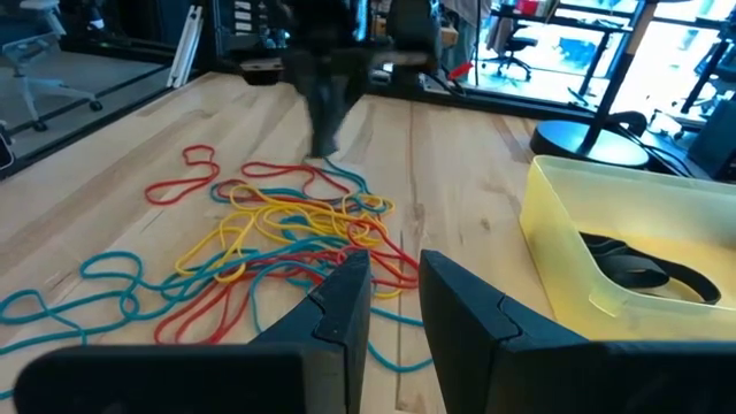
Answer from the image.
closest between pixel (61, 175) and pixel (137, 317): Pixel (137, 317).
shallower of pixel (577, 131) and pixel (529, 27): Pixel (577, 131).
closer to camera (pixel (474, 179) vs pixel (511, 271)): Pixel (511, 271).
pixel (599, 59) distance to camera: 3.635 meters.
3D distance between pixel (577, 131) and pixel (599, 59): 3.866 meters.
pixel (529, 27) ↔ pixel (137, 317) distance: 4.265 meters.
point-to-point distance pixel (61, 175)–pixel (474, 179): 0.429 meters.
